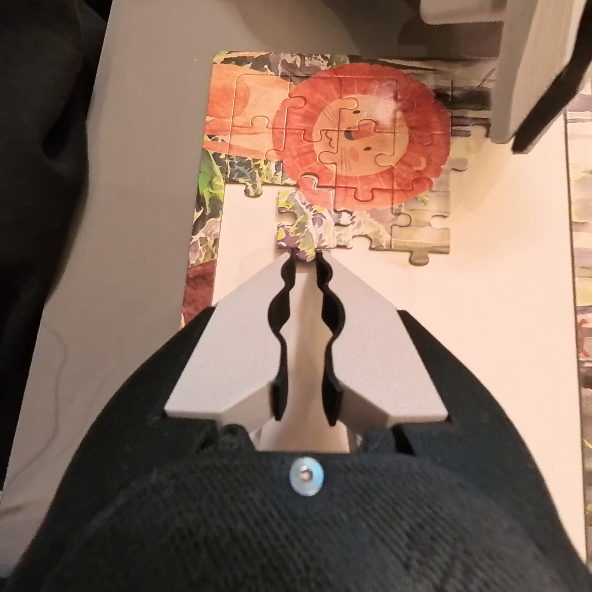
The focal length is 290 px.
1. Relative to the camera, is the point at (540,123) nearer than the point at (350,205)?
yes
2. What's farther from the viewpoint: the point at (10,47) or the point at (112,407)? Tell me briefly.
Farther: the point at (10,47)
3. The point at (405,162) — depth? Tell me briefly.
Around 153 mm.
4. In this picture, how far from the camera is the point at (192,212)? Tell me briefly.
Around 162 mm.
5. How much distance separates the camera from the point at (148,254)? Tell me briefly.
The camera is 163 mm from the point at (148,254).
